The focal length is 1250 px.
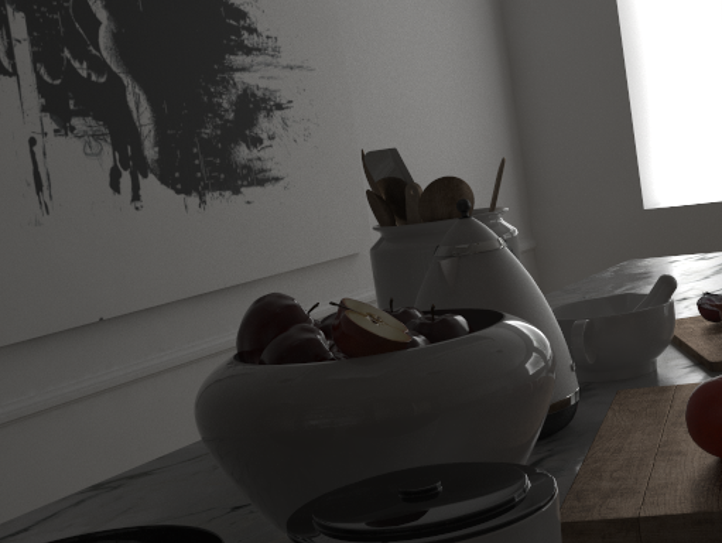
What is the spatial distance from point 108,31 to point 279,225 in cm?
71

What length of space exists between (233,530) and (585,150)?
11.9 feet

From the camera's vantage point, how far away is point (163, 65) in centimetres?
300

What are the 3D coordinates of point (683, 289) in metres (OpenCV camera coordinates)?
(0.53, 0.03, 2.04)

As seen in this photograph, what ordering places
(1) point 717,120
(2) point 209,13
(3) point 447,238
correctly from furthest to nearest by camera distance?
(1) point 717,120 → (2) point 209,13 → (3) point 447,238

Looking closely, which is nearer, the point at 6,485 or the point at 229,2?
the point at 6,485

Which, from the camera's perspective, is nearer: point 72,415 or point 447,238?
point 447,238

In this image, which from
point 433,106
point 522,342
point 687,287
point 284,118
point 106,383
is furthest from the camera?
point 433,106

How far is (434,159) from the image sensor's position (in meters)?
4.11

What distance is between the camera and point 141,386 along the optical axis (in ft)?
9.60

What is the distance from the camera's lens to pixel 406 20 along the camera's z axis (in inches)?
158

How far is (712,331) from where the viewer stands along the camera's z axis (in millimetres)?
1542

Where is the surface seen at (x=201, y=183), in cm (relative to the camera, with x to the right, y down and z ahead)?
(-38, -21, 308)

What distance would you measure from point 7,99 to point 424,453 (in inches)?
78.1

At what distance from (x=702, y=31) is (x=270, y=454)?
4124 mm

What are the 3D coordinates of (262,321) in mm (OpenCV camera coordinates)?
(-73, 37, 951)

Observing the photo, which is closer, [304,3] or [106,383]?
[106,383]

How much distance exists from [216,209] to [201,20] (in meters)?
0.47

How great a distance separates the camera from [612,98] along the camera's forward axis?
14.5 feet

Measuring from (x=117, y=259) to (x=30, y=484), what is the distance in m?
0.51

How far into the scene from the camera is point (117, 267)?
283 cm

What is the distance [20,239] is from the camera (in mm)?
2615

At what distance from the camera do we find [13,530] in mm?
1181
